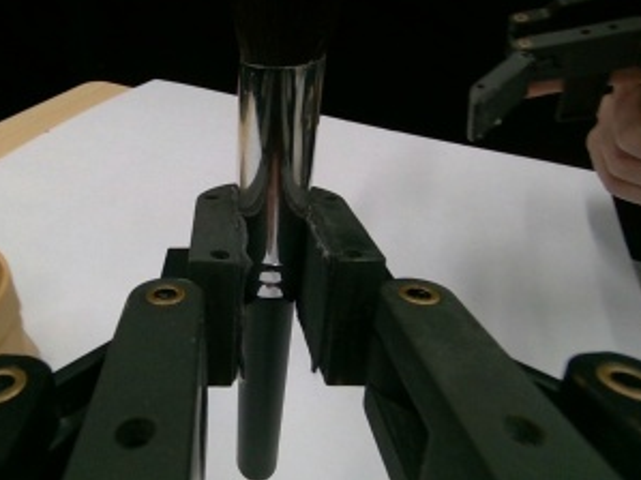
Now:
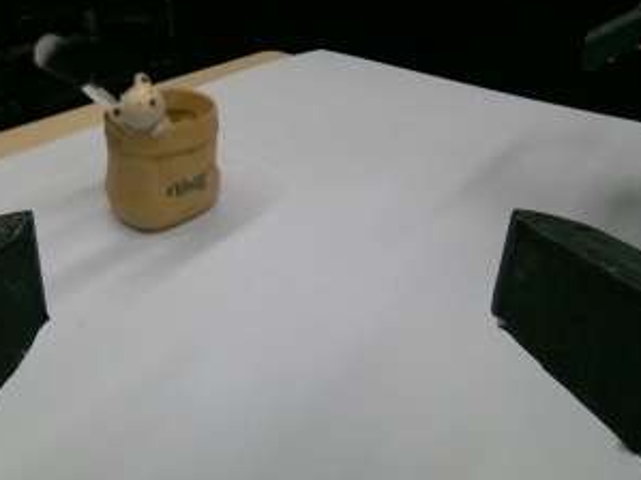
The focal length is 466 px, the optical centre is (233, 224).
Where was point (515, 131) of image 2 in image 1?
[390, 178]
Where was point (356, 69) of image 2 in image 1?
[202, 104]
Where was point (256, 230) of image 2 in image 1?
hidden
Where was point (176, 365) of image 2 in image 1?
out of view
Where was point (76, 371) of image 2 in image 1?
out of view
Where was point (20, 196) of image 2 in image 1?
out of view
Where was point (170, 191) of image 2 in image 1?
out of view
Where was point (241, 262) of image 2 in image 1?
out of view
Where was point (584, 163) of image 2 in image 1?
[466, 215]
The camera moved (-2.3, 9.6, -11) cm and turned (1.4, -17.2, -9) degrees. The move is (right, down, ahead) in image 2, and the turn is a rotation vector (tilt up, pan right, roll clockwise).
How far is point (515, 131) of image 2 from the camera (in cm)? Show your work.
In image 1: (390, 178)
Lens distortion: small
With the camera's turn undone = (390, 178) rotated by (-1.4, 17.2, 9) degrees = (574, 224)
Shift in y = 224 − 131 = 93 px
Pixels from centre = 224 − 224 = 0 px
Depth = (focal length × move down − pixels from centre × move ahead) ÷ shift = (466 × 9.6 − 0 × (-11)) ÷ 93 = (4473.6 − 0) ÷ 93 = 4473.6 ÷ 93 = 48.1 cm
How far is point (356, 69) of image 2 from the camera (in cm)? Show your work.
In image 1: (202, 104)
Lens distortion: small
With the camera's turn undone = (202, 104) rotated by (-1.4, 17.2, 9) degrees = (362, 120)
Shift in y = 120 − 69 = 51 px
Pixels from centre = 120 − 224 = -104 px
Depth = (focal length × move down − pixels from centre × move ahead) ÷ shift = (466 × 9.6 − (-104) × (-11)) ÷ 51 = (4473.6 − 1144) ÷ 51 = 3329.6 ÷ 51 = 65.3 cm
